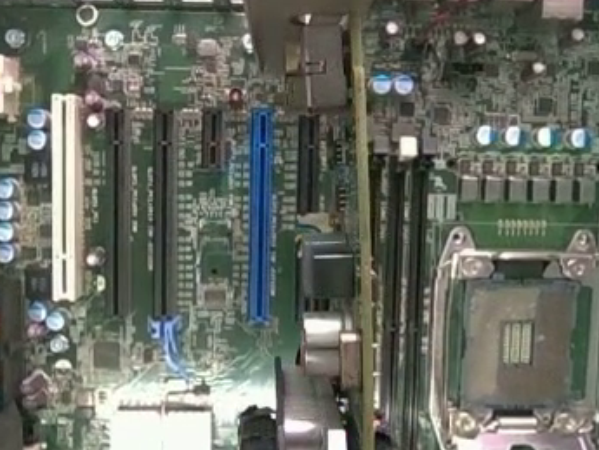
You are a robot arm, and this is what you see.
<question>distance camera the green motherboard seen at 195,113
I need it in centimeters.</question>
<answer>29.2 cm</answer>
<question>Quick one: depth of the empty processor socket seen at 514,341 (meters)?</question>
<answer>0.308 m</answer>
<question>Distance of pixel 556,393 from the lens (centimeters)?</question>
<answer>30.9 cm</answer>
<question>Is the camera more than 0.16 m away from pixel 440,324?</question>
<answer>yes</answer>
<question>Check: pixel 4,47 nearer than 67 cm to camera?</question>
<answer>yes</answer>
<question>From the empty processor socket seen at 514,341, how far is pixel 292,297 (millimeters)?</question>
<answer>102 mm</answer>
